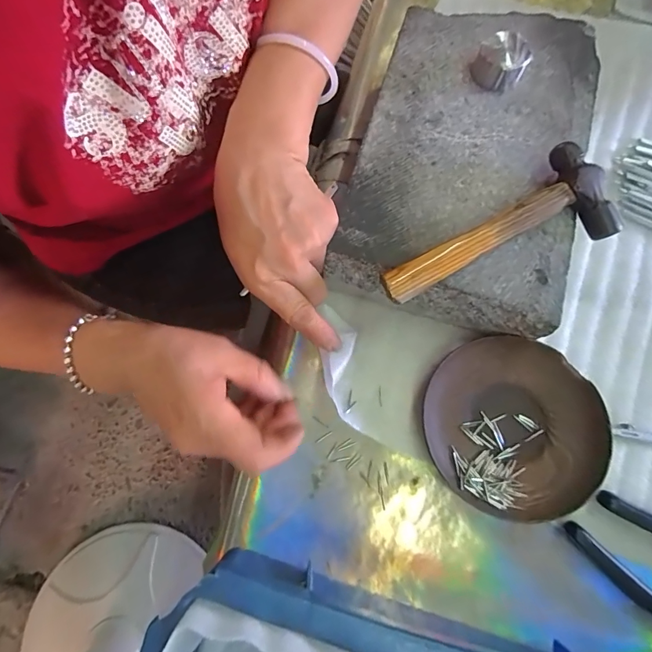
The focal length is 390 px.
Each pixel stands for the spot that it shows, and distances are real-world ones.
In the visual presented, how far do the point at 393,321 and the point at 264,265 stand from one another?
122 mm

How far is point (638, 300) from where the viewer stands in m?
0.313

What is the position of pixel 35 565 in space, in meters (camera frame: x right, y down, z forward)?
(-0.566, 0.464, 0.762)

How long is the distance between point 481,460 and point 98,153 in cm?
30.9

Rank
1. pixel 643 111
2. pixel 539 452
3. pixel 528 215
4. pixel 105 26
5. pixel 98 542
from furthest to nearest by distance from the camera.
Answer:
pixel 98 542 > pixel 643 111 > pixel 539 452 > pixel 528 215 > pixel 105 26

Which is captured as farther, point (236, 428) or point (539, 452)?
point (539, 452)

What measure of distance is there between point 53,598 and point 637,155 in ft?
3.487

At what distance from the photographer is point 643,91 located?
355 mm

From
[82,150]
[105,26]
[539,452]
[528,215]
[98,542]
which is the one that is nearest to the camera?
[105,26]

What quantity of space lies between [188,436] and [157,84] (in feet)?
0.642

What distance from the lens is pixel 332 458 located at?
28.4 cm

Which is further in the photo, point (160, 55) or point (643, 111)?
point (643, 111)

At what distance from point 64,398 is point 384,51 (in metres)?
0.881

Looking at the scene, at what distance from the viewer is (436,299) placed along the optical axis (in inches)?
10.94

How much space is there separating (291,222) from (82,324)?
0.155 meters

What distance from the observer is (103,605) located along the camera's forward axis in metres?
0.675

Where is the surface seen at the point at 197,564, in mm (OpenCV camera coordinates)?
(-243, 442, 754)

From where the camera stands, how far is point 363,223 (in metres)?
0.264

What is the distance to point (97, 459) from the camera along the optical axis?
0.801 metres

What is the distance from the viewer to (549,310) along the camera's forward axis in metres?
0.252

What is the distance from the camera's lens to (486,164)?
276 millimetres

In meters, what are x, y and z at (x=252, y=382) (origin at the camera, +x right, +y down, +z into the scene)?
(-0.048, 0.035, 0.254)

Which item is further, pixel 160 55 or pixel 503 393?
pixel 503 393
